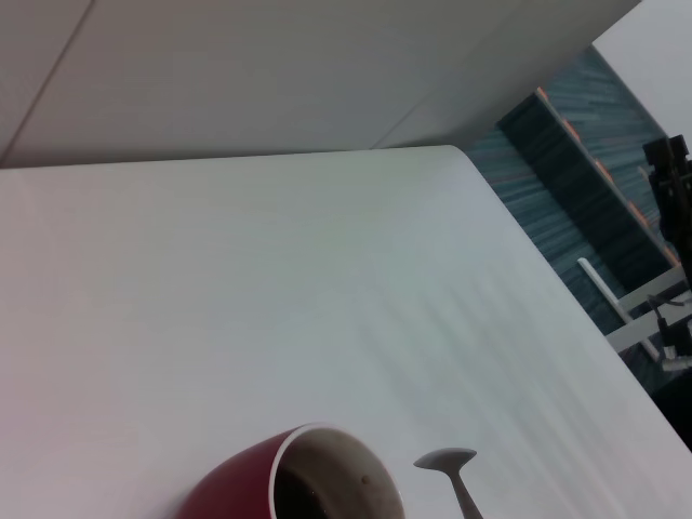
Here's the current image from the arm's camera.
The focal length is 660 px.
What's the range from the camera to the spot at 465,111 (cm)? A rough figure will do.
81
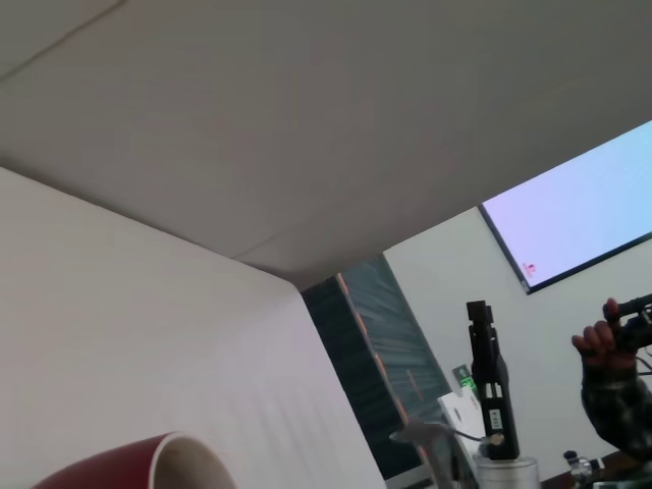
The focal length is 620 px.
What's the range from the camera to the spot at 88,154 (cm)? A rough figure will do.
46
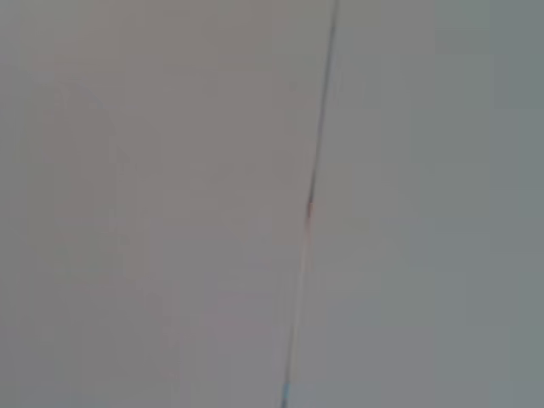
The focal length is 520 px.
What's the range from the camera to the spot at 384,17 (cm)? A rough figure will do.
44
